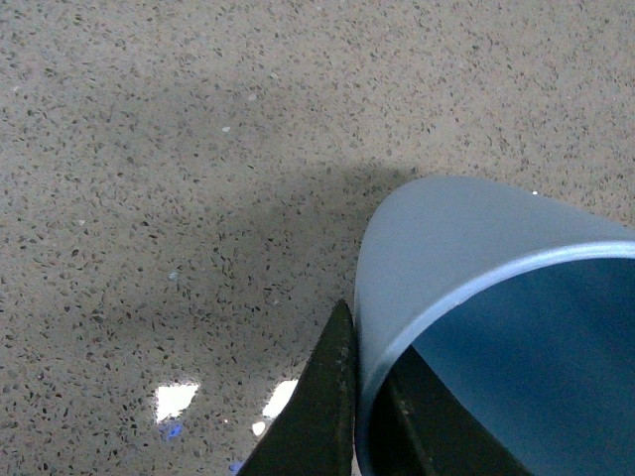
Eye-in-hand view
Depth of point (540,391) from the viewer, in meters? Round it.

0.12 meters

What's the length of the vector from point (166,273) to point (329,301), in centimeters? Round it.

7 centimeters

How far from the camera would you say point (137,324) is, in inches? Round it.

6 inches

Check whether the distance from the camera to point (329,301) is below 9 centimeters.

no

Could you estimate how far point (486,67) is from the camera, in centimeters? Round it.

21 centimeters

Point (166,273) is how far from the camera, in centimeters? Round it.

17 centimeters

